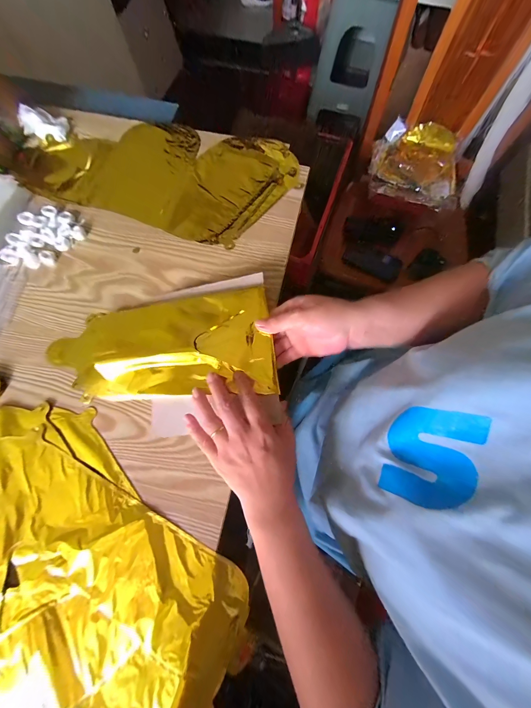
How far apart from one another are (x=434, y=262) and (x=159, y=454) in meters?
0.911

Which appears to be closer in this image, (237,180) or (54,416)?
(54,416)

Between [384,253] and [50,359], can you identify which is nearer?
[50,359]

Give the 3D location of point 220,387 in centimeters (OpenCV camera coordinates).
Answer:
(-5.2, 3.9, 28.9)

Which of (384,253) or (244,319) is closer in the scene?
(244,319)

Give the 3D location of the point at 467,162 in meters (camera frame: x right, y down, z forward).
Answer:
(0.606, -0.575, 0.751)

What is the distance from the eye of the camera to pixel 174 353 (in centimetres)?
31.4

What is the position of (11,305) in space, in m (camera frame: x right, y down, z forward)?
(-0.371, -0.070, 0.366)

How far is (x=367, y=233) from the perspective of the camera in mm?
783

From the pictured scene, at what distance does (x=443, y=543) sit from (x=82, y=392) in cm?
39.9

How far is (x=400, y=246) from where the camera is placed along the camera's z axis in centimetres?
78.1

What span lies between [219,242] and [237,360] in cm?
19.2

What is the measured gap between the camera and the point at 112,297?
0.364m

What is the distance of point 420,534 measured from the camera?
16.5 cm

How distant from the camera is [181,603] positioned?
0.269 metres

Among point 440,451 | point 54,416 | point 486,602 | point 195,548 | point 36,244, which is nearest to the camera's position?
point 486,602

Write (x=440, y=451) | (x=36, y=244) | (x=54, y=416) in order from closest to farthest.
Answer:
(x=440, y=451), (x=54, y=416), (x=36, y=244)

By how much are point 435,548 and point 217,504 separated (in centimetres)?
21.9

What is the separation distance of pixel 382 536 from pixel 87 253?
50.1 centimetres

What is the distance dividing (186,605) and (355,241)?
905 millimetres

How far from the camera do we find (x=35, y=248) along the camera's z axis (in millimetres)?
381

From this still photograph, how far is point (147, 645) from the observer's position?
0.257 meters

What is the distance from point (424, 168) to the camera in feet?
2.339
